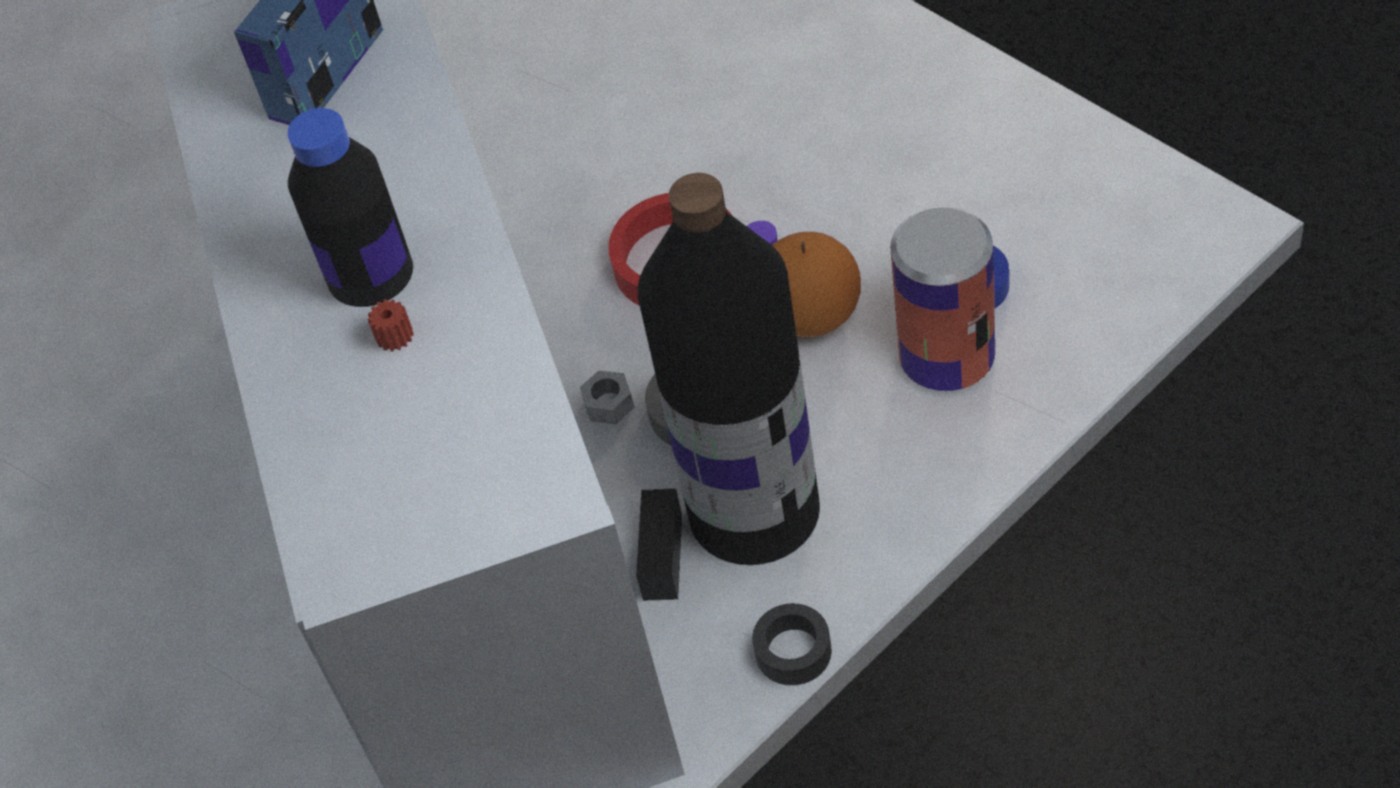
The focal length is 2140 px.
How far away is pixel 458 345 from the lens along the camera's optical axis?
1169 mm

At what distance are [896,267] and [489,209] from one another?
0.289 metres

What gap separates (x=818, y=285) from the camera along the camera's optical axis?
4.747ft

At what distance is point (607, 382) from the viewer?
1480 millimetres

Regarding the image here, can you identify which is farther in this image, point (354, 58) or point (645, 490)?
point (645, 490)

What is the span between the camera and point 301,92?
4.161ft

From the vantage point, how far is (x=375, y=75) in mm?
1308

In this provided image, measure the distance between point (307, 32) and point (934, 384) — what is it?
48.0 centimetres

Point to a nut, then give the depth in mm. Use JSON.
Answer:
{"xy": [603, 387], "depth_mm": 1484}

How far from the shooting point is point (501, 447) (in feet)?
3.686

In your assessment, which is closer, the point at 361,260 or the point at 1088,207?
the point at 361,260

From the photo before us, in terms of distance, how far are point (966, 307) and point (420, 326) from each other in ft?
1.260

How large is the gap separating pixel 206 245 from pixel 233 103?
0.378ft

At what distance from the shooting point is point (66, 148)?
5.602 feet

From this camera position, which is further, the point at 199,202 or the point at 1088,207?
the point at 1088,207

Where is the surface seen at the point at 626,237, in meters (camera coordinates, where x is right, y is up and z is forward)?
(-0.053, 0.114, 1.553)

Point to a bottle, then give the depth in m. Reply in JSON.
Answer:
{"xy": [346, 211], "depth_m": 1.134}

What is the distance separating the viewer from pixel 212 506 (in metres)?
1.473

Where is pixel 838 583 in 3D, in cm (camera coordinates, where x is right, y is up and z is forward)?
(8.9, -12.2, 137.3)
